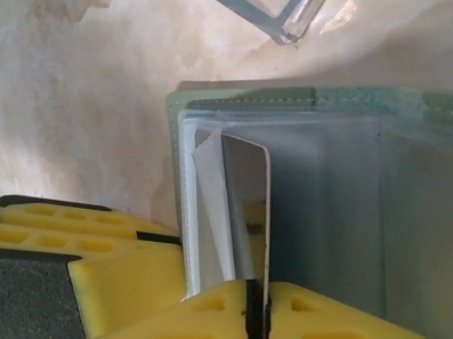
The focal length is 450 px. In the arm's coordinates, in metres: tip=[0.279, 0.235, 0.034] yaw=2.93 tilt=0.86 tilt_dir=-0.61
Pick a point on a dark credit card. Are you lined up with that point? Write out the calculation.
Dark credit card: pixel (249, 200)
Where the gripper would land, going straight down: (305, 282)
Error right in the picture ~ -0.012 m
Error up in the picture ~ 0.019 m
Picture right, in the arm's axes = (cos(yaw), sin(yaw)) = (cos(2.93), sin(2.93)) = (-0.978, 0.210)
Picture up, in the arm's axes = (-sin(yaw), cos(yaw)) = (-0.210, -0.978)
Move = error right * picture right + error up * picture up = -0.012 * (-0.978, 0.210) + 0.019 * (-0.210, -0.978) = (0.008, -0.021) m
New position = tip + move = (0.279, 0.235) + (0.008, -0.021) = (0.287, 0.214) m
Length of the move = sqrt(0.008**2 + (-0.021)**2) = 0.022 m
Lined up (within 0.02 m)? 0.022 >= 0.02, so no
